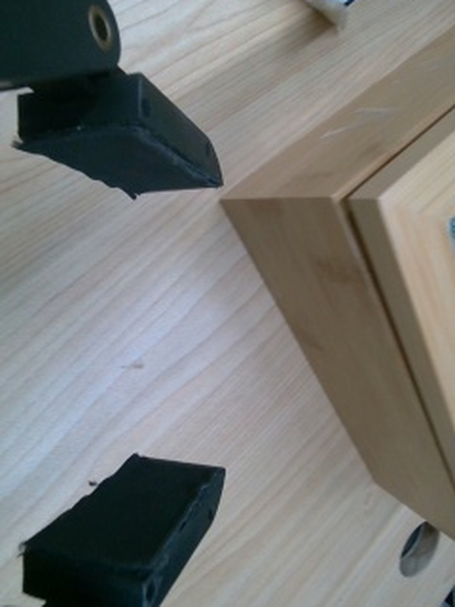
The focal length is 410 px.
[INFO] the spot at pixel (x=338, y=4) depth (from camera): 17.1 centimeters
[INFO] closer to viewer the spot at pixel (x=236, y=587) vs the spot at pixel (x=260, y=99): the spot at pixel (x=260, y=99)
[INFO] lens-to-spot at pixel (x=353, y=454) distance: 27.1 centimeters
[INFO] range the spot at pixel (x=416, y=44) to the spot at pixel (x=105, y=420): 25.7 centimeters
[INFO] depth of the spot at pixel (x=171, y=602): 22.3 centimeters
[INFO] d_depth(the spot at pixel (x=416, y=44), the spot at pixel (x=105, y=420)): 4.2 centimeters
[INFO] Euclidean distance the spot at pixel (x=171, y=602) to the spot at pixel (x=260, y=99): 25.9 centimeters
